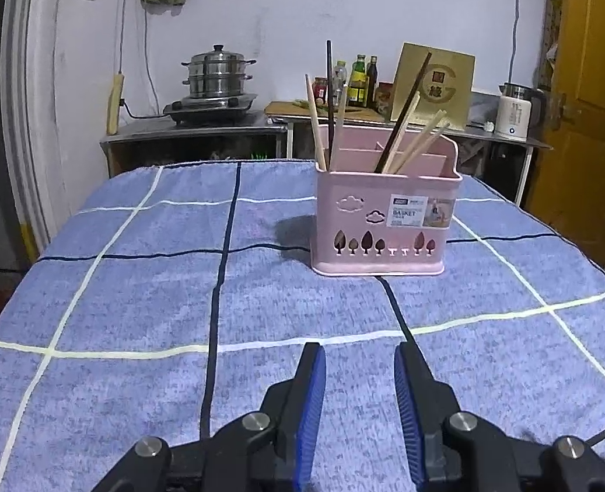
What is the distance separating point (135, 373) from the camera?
0.24 metres

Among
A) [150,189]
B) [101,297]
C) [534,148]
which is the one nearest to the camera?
[101,297]

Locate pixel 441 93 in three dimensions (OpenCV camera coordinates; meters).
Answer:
(0.497, -0.577, 1.181)

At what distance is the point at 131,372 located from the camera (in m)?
0.24

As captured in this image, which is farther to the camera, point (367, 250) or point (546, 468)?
point (367, 250)

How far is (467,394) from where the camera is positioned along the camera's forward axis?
22.7 cm

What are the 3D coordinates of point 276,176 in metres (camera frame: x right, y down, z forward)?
(-0.047, -0.122, 0.629)

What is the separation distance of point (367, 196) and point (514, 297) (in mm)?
190

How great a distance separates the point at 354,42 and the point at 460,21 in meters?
0.56

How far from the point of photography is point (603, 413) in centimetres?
18.3

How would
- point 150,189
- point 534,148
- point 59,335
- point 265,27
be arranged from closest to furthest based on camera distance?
point 59,335 → point 150,189 → point 534,148 → point 265,27

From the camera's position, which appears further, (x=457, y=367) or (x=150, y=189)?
(x=150, y=189)

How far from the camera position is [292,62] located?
154.6 centimetres

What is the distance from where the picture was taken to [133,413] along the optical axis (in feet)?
0.69

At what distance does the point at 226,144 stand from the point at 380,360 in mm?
1241

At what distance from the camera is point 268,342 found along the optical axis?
280 millimetres

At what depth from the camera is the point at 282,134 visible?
1254 mm

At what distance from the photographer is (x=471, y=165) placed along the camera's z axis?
159.5cm

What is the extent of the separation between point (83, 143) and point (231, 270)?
3.598 feet

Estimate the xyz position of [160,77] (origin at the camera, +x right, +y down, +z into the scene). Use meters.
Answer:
(-0.737, -0.831, 1.556)

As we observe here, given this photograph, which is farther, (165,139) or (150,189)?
(165,139)

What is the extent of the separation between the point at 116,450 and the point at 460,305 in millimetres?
317

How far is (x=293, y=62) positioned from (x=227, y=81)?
1.340 ft
